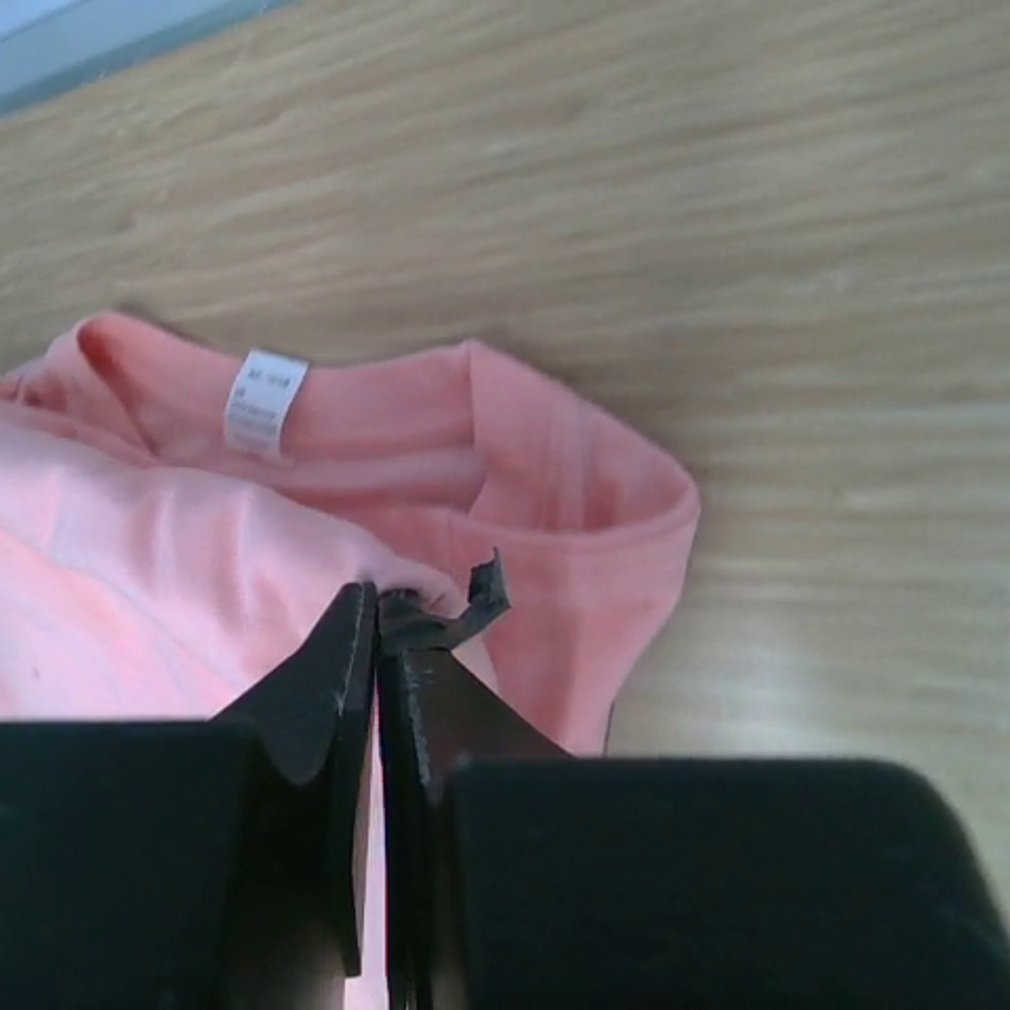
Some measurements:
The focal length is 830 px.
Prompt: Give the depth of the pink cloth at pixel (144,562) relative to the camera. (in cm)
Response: 20.8 centimetres.

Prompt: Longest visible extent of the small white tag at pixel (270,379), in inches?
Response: 1.3 inches.

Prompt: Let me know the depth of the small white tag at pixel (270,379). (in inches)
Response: 10.4 inches.

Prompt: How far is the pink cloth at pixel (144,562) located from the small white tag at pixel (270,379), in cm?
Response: 8.1 centimetres.

